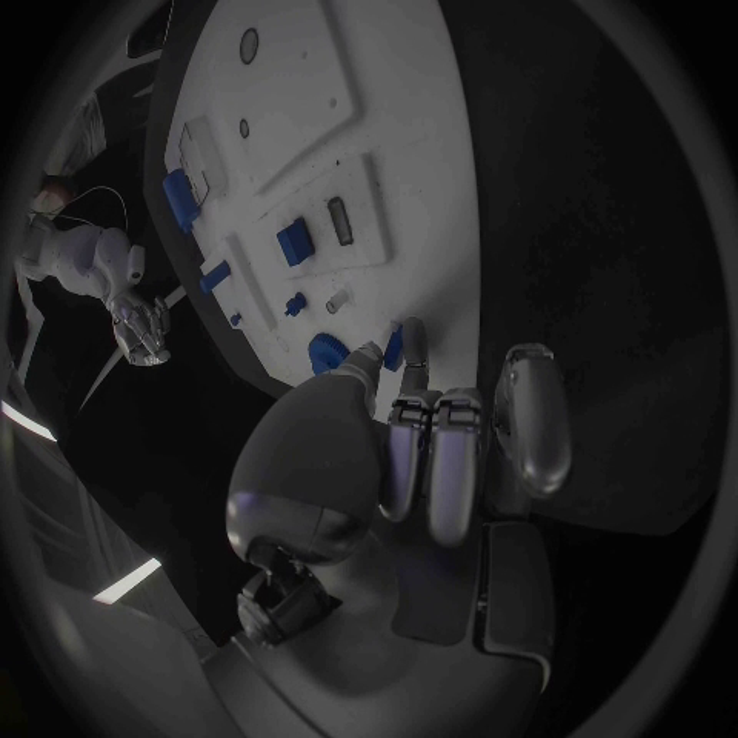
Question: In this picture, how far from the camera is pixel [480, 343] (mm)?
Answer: 126mm

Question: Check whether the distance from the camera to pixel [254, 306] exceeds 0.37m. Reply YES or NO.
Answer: NO

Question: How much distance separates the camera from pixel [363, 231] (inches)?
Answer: 4.2in

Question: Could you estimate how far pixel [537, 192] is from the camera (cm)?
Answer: 6.2cm

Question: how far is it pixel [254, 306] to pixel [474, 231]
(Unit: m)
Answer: 0.237m

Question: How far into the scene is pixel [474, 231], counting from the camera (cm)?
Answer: 8.5cm

